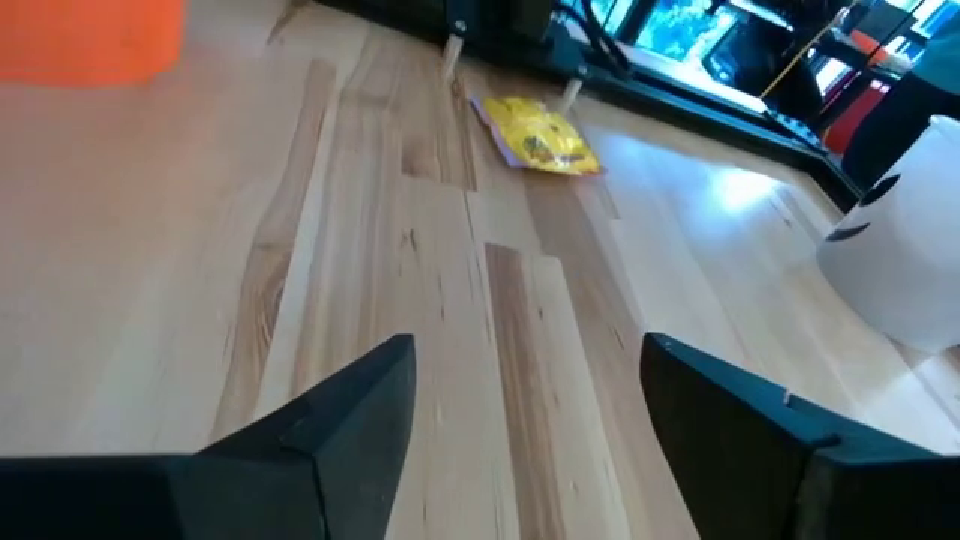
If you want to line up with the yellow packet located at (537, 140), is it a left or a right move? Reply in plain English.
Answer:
From the hand's current position, the yellow packet located at (537, 140) is to the right.
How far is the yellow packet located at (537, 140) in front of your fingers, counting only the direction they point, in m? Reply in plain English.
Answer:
The remaining forward travel before the fingers are even with the yellow packet located at (537, 140) is 0.236m.
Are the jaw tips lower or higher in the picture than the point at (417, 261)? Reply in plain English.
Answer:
In the picture, the jaw tips appear lower than the point at (417, 261).
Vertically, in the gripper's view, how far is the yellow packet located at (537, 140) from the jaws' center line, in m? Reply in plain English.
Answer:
Looking through the wrist camera, the vertical separation between the gripper's forward line and the yellow packet located at (537, 140) is 0.023m up.
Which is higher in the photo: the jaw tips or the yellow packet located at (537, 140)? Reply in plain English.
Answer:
In the photo, the yellow packet located at (537, 140) appears higher than the jaw tips.
